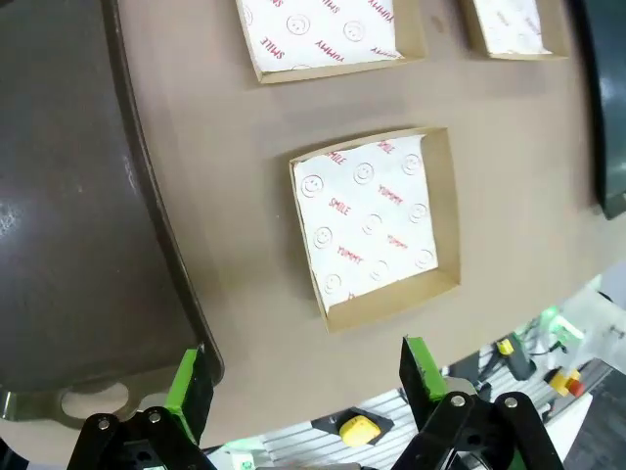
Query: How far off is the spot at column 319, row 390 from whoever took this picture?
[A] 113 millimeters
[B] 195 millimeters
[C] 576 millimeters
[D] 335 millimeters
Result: D
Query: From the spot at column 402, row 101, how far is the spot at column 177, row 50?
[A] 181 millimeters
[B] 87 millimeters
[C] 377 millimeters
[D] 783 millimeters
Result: A
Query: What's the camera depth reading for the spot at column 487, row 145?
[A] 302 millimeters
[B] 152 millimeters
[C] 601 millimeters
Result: A
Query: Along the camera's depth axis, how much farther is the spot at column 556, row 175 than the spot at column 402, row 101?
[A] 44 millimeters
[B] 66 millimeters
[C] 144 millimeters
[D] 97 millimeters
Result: B
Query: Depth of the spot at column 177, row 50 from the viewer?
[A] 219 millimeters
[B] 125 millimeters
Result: A
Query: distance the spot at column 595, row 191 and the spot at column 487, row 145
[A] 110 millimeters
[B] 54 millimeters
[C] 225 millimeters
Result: C
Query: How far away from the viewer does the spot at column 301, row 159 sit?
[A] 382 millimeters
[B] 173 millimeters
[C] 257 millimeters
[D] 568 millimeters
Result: C
